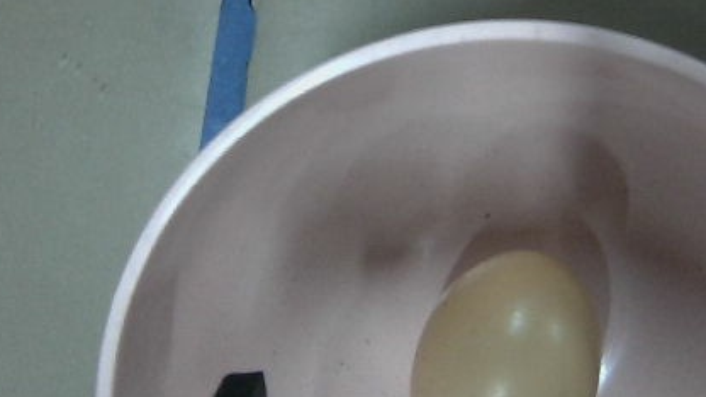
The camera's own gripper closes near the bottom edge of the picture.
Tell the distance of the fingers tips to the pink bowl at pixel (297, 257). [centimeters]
The straight-line distance between the gripper tips and the pink bowl at pixel (297, 257) is 5.9 cm.
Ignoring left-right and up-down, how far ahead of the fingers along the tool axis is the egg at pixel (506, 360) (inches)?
The along-axis distance from the fingertips to the egg at pixel (506, 360) works out to 0.5 in.
